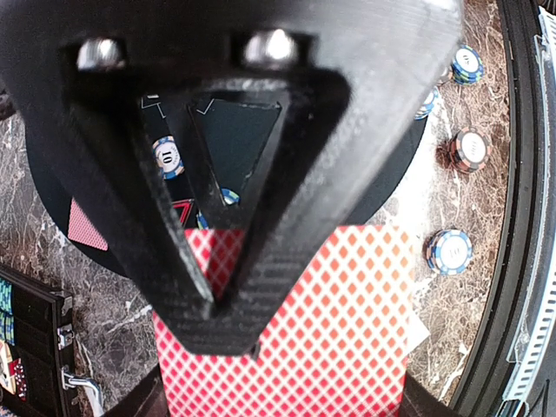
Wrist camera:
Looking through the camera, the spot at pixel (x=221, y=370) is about 6 cm away.
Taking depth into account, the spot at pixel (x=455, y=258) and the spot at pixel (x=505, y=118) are 17 cm apart.
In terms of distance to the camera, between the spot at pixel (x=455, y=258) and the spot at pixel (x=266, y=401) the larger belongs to the spot at pixel (x=455, y=258).
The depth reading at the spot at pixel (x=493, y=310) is 24 cm.
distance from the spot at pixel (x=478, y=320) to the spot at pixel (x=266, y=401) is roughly 28 cm
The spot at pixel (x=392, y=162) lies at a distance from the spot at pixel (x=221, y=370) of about 23 cm.
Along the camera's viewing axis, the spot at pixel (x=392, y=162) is 25 cm out.
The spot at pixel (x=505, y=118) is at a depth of 24 cm.
